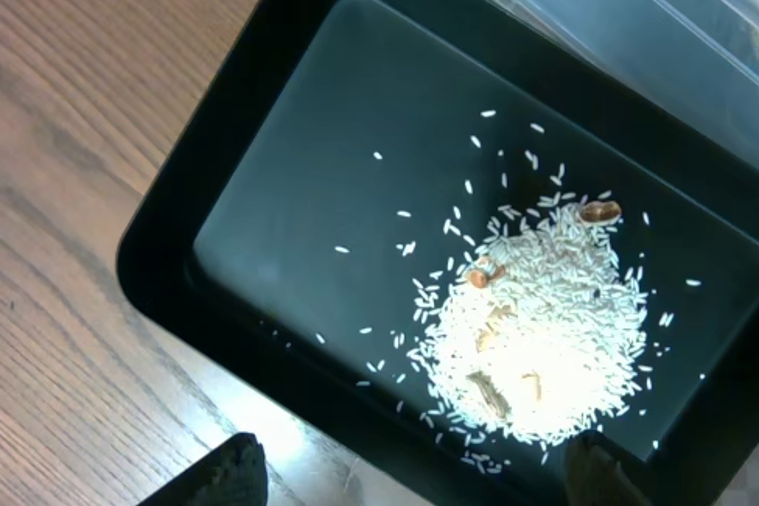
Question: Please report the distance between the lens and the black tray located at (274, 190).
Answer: About 24.9 cm.

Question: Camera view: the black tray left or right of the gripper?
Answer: Left.

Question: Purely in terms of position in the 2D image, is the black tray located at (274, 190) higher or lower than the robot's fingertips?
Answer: Higher.

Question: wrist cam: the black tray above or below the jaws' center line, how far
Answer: 0.2 cm up.

